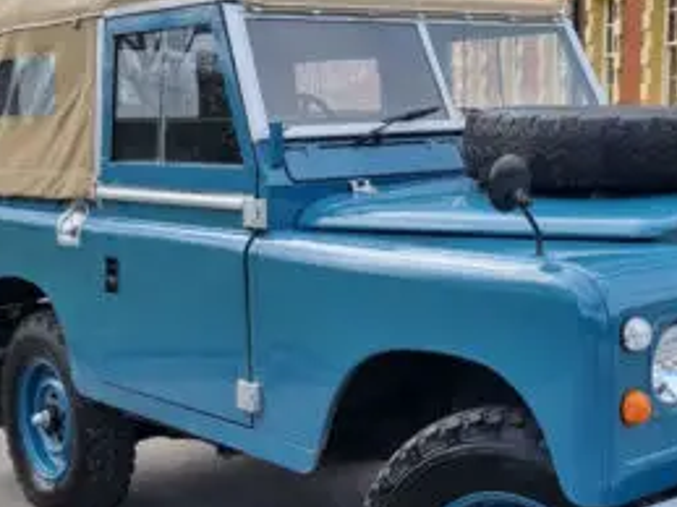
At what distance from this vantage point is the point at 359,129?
15.8ft

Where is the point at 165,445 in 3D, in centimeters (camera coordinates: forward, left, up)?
(745, 97, -108)

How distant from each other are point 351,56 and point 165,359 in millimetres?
1332

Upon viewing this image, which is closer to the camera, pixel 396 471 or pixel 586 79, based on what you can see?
pixel 396 471

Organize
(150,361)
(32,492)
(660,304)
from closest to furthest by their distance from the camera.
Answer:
(660,304), (150,361), (32,492)

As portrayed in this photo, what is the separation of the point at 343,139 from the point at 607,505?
6.24ft

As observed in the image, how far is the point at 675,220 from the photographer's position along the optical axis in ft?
12.1

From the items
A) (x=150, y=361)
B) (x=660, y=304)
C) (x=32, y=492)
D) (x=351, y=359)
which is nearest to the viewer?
(x=660, y=304)

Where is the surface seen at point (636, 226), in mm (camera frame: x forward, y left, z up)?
(3664, -818, 75)

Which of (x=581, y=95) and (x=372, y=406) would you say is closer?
(x=372, y=406)

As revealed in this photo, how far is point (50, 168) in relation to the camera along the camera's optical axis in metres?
5.78

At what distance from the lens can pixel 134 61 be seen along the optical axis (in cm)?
533

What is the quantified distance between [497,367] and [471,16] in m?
2.26

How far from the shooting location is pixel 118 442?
5768mm

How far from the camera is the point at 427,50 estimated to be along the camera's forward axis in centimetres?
519

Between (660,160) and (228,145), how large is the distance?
4.99ft

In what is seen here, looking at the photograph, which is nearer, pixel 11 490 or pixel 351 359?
pixel 351 359

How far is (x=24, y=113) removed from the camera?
20.0ft

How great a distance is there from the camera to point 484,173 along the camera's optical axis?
4345 millimetres

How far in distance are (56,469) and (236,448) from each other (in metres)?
1.68

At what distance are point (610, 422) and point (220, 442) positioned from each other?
1.88 metres

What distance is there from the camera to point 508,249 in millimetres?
3780

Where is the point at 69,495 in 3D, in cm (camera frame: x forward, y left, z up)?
(585, 119, -107)
